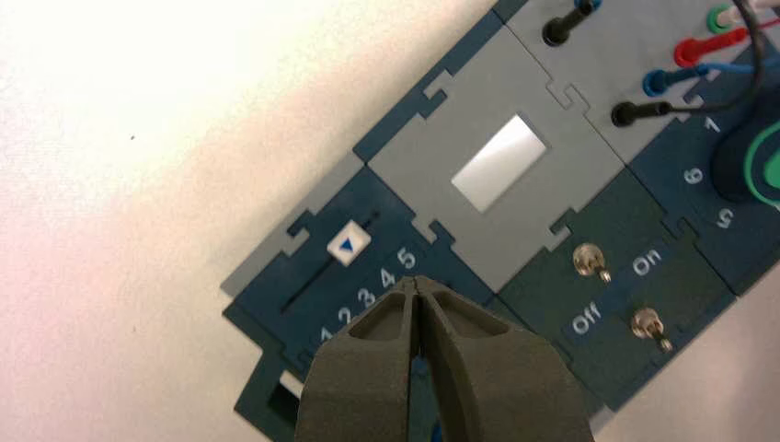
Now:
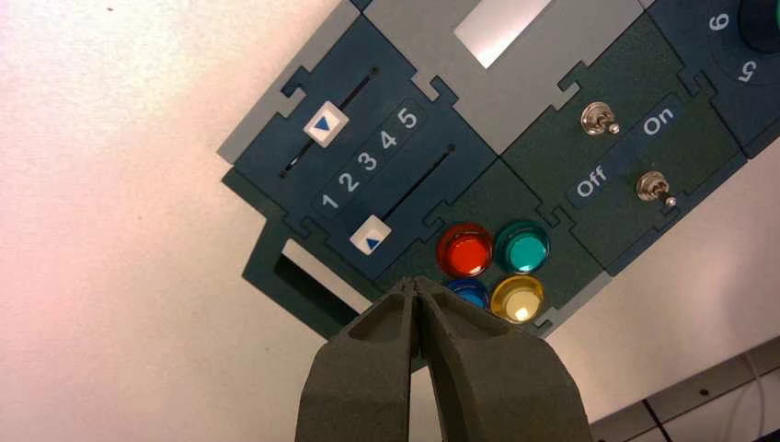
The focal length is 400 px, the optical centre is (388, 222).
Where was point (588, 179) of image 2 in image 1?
[583, 316]
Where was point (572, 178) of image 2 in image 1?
[568, 315]
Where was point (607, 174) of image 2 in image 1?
[601, 312]
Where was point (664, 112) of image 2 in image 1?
[652, 254]
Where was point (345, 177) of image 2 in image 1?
[344, 312]
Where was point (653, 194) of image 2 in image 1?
[648, 332]
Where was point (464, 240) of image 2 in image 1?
hidden
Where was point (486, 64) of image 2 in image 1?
[482, 210]
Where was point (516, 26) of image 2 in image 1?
[509, 177]
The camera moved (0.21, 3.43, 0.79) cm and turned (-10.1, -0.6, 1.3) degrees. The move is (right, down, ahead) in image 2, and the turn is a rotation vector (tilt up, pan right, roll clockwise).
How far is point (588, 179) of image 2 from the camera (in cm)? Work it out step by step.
Same point in image 1: (583, 316)
Lens distortion: small
Without the rotation = (583, 316) rotated by (10.1, 0.6, -1.3) degrees = (585, 240)
Shift in y = 240 - 179 = 61 px
Pixels from centre = 240 - 222 = 18 px
Depth = (focal length * move down - pixels from centre * move ahead) / shift = (400 * 3.43 - 18 * 0.79) / 61 = (1372 - 14.22) / 61 = 1357.78 / 61 = 22.3 cm
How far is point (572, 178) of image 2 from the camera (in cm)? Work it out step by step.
Same point in image 1: (568, 315)
Lens distortion: small
Without the rotation = (568, 315) rotated by (10.1, 0.6, -1.3) degrees = (570, 239)
Shift in y = 239 - 178 = 61 px
Pixels from centre = 239 - 222 = 17 px
Depth = (focal length * move down - pixels from centre * move ahead) / shift = (400 * 3.43 - 17 * 0.79) / 61 = (1372 - 13.43) / 61 = 1358.57 / 61 = 22.3 cm
